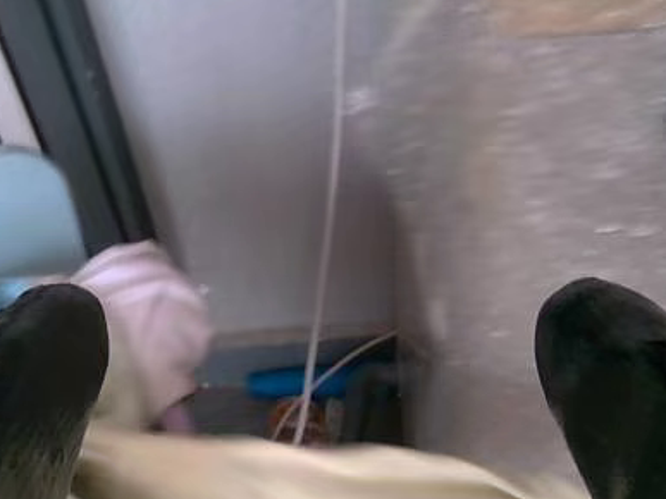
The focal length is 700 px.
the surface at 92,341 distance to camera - 10 cm
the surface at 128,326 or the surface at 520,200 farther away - the surface at 128,326
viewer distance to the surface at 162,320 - 38 cm
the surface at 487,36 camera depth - 24 cm
